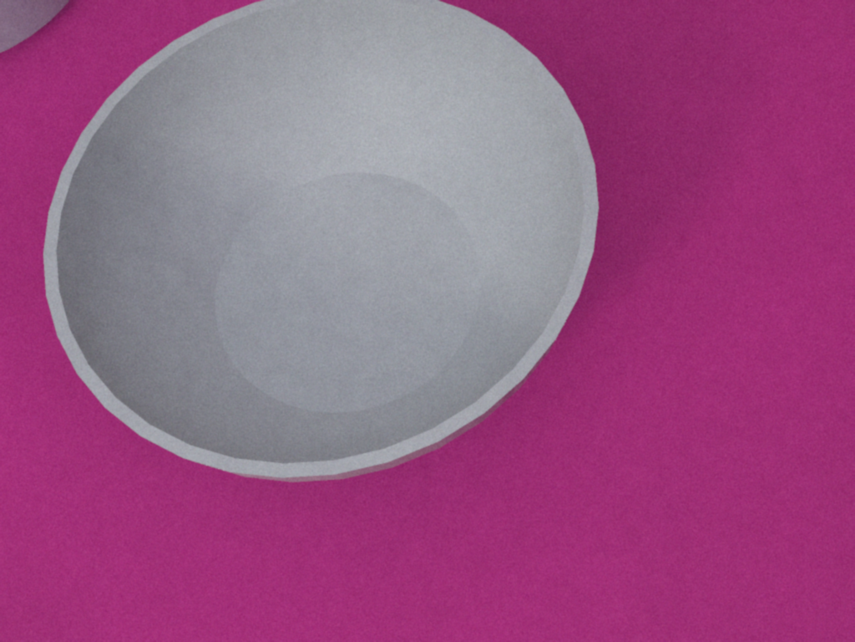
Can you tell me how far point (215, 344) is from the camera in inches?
12.52

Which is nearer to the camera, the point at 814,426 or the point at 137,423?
the point at 137,423

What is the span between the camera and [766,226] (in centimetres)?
31.9

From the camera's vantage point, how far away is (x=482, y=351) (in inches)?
11.95

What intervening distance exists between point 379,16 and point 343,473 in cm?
11.8

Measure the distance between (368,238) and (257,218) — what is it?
30mm

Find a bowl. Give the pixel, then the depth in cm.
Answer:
[321, 236], 32.9 cm

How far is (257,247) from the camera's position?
330 mm

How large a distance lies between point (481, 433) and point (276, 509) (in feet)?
0.17

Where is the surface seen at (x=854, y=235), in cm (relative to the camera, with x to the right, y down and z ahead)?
(10.3, -2.1, 31.5)

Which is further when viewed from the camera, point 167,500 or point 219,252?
point 219,252

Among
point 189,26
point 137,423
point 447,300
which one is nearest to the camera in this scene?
point 137,423

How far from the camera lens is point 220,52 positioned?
1.049 feet

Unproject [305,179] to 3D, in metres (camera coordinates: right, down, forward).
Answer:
(-0.031, -0.036, 0.336)

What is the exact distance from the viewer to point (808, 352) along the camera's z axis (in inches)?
11.93

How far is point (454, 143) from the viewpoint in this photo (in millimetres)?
325

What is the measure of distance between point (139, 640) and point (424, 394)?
8.5cm

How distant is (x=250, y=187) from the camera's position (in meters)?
0.33
